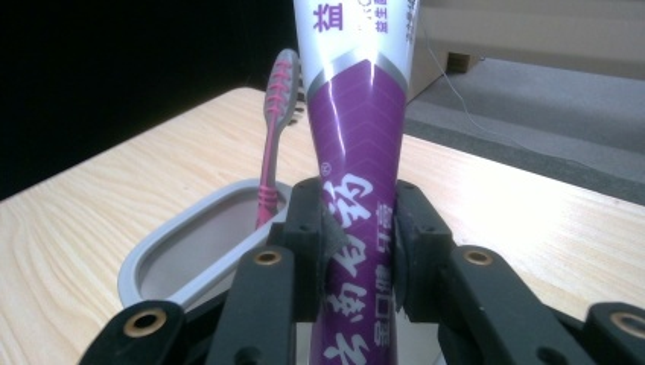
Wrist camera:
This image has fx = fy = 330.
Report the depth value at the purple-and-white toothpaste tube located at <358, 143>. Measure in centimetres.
8.2cm.

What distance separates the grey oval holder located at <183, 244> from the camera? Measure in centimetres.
14.5cm.

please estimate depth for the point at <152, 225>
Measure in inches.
11.9in.

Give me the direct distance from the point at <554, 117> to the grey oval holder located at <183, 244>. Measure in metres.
1.834m.

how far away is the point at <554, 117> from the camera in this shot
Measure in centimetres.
153.5cm.

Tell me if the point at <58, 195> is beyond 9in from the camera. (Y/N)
Y.

